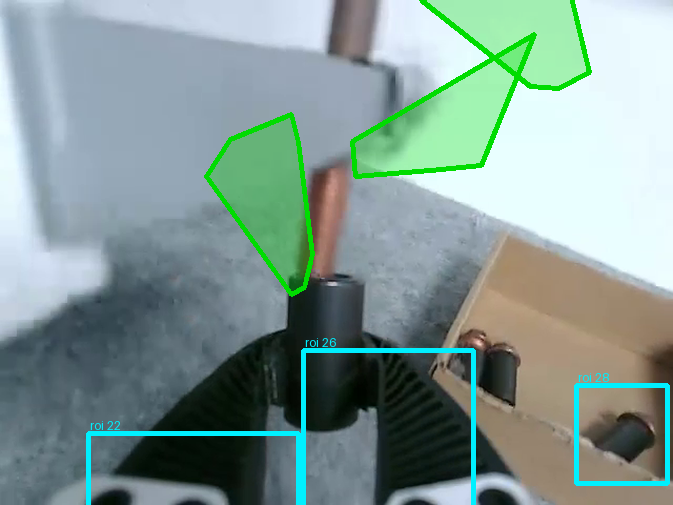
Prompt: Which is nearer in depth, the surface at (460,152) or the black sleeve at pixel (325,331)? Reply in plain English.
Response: The black sleeve at pixel (325,331) is closer to the camera.

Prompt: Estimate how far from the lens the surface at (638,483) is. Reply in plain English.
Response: 8.0 in from the camera.

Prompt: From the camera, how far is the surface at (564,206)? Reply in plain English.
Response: It's roughly 17.4 in from the lens.

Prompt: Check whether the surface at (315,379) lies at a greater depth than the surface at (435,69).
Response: No.

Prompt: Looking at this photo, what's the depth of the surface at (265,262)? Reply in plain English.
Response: It's roughly 13.6 in from the lens.

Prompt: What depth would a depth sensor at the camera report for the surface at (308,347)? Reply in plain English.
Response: 4.4 in, roughly.

